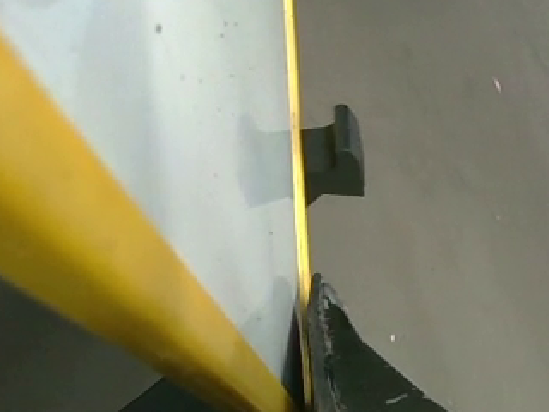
What's the extra depth of pixel (355, 19) beyond pixel (376, 409)?
A. 17.2 centimeters B. 5.6 centimeters C. 11.8 centimeters D. 8.1 centimeters

A.

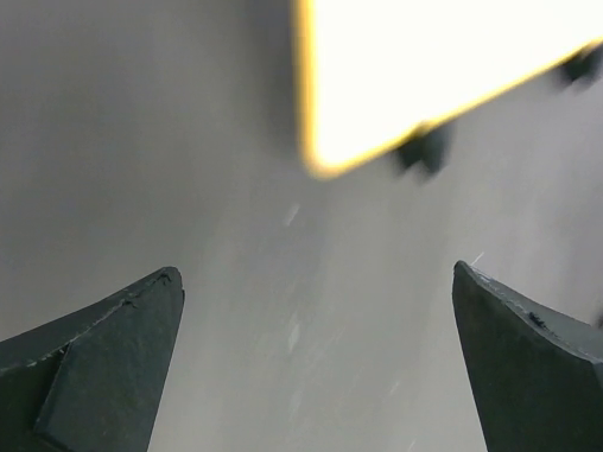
What's the extra depth of pixel (253, 300) beyond pixel (29, 239)?
A. 7.7 centimeters B. 4.3 centimeters

B.

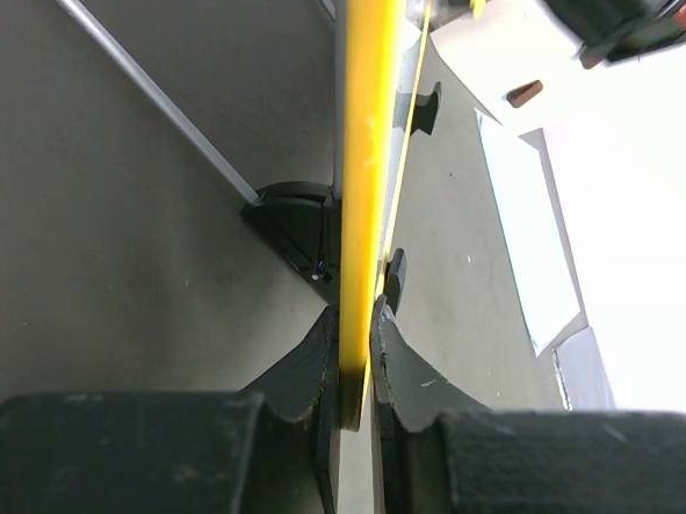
What's the extra depth of pixel (556, 82) beyond pixel (316, 236)?
A. 31.5 centimeters B. 18.0 centimeters

A.

